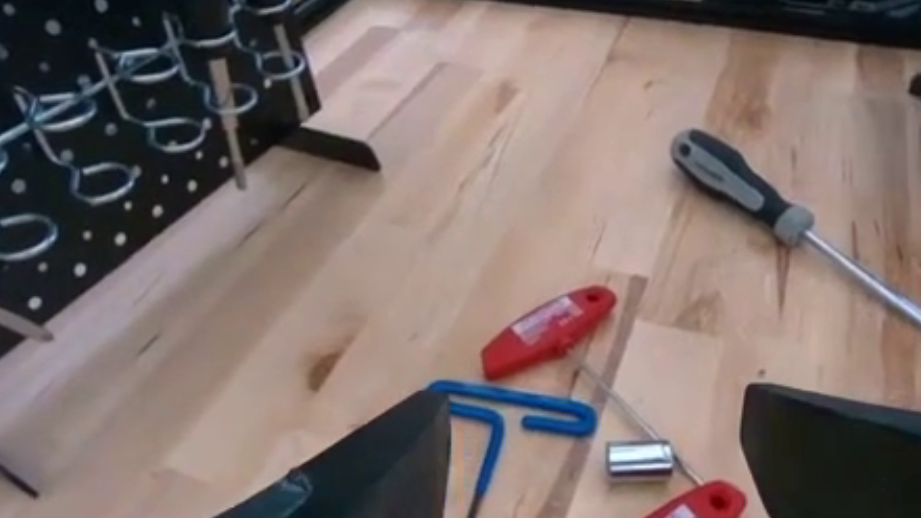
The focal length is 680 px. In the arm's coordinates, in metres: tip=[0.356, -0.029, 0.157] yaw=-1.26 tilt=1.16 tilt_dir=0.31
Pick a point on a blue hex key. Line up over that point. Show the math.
Blue hex key: pixel (491, 427)
Where the gripper would land: below the picture
Offset right in the picture ≈ -0.033 m
Offset up in the picture ≈ 0.114 m
Picture right, in the arm's axes = (cos(yaw), sin(yaw)) = (cos(-1.26), sin(-1.26)) = (0.306, -0.952)
Picture up, in the arm's axes = (-sin(yaw), cos(yaw)) = (0.952, 0.306)
Move = offset right · picture right + offset up · picture up = -0.033 · (0.306, -0.952) + 0.114 · (0.952, 0.306) = (0.098, 0.066) m
Goal = tip + move = (0.356, -0.029) + (0.098, 0.066) = (0.454, 0.037) m
Distance to move = √(0.098² + 0.066²) = 0.118 m
Already lined up (within 0.02 m)? 0.118 ≥ 0.02, so no
